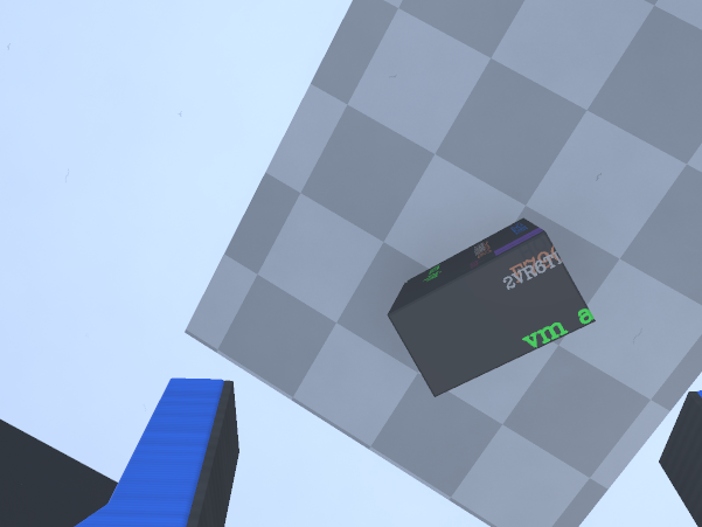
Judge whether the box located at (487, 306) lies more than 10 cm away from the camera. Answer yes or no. Yes
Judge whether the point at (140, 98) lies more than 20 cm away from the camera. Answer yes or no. Yes
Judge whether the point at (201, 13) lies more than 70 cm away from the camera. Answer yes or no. No
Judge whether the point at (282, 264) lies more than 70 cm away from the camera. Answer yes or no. No
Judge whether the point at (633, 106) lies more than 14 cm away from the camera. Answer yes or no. Yes
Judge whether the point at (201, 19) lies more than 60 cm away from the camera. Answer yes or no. No
